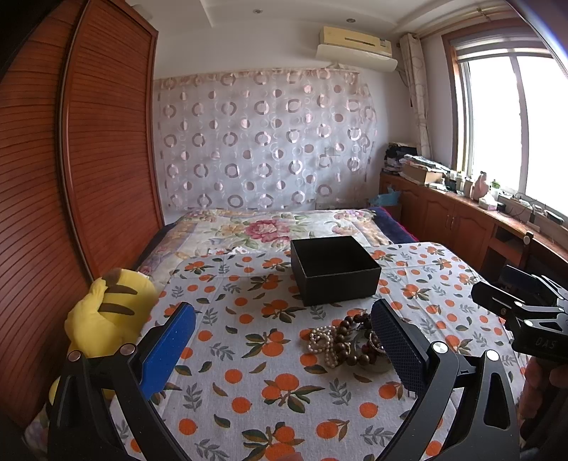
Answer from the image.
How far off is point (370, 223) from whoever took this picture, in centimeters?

About 136.6 centimeters.

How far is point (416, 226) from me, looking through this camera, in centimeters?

About 167.9 centimeters.

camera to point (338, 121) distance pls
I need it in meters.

About 1.928 meters.

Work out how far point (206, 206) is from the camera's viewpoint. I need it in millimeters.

About 2183 millimeters.

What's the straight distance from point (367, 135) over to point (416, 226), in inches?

About 42.6 inches.

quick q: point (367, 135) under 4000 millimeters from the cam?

Yes.

